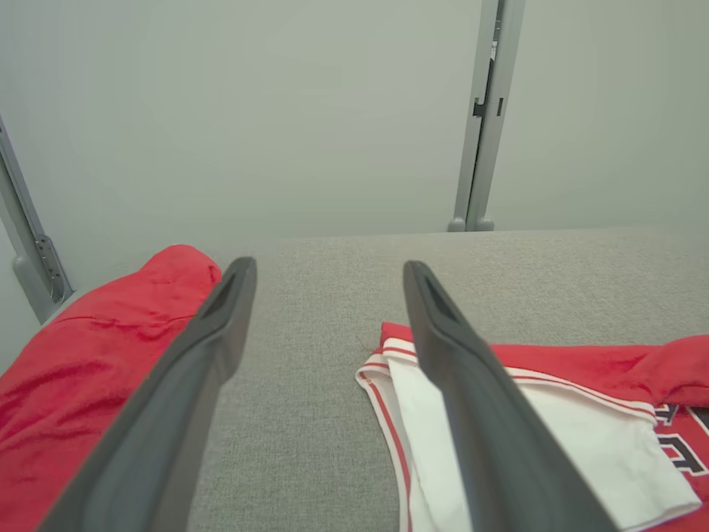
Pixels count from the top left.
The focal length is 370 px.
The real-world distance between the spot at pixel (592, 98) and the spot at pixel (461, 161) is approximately 285 mm.
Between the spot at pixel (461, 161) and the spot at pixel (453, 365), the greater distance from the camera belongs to the spot at pixel (461, 161).
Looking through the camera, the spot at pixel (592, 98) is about 783 mm away.
